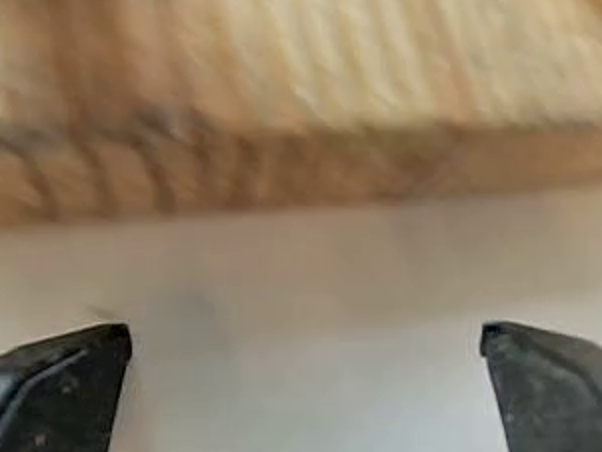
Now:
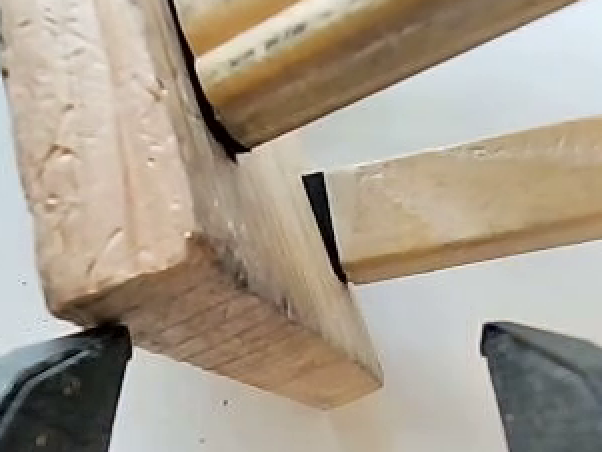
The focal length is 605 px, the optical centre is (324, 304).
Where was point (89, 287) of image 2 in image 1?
moved
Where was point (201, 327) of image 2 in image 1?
moved
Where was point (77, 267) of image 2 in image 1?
moved
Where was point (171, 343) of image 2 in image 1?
moved
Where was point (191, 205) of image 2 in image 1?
moved
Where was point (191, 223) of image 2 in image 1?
moved
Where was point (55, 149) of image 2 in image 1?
moved
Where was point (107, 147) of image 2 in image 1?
moved
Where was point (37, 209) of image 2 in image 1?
moved
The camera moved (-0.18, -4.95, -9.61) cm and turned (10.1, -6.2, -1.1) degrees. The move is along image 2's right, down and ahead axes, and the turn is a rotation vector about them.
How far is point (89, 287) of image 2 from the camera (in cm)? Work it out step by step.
Same point in image 1: it moved, so can't triangulate
Estimated depth: about 7.5 cm
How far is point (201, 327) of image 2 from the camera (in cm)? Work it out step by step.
Same point in image 1: it moved, so can't triangulate
Estimated depth: about 9.1 cm
